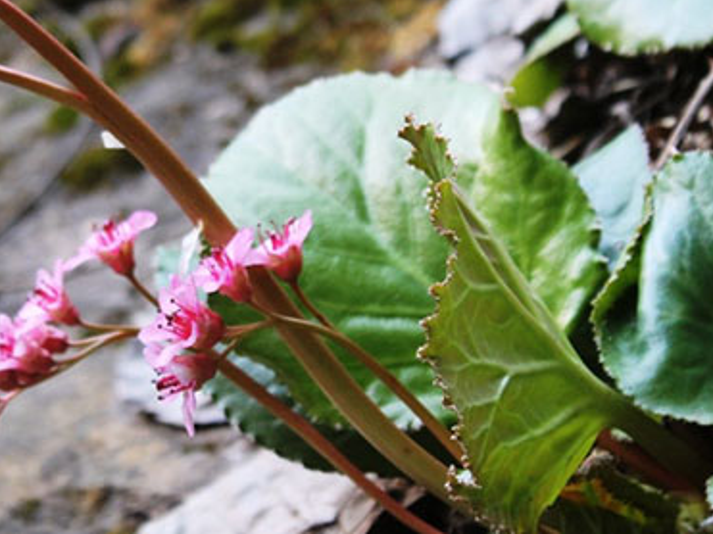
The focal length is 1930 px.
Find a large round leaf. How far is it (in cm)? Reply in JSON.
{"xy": [393, 218], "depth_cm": 53.1}
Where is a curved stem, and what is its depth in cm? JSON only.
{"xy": [206, 216], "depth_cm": 47.2}
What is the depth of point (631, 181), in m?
0.551
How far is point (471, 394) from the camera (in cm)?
45.2
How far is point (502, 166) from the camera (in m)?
0.532
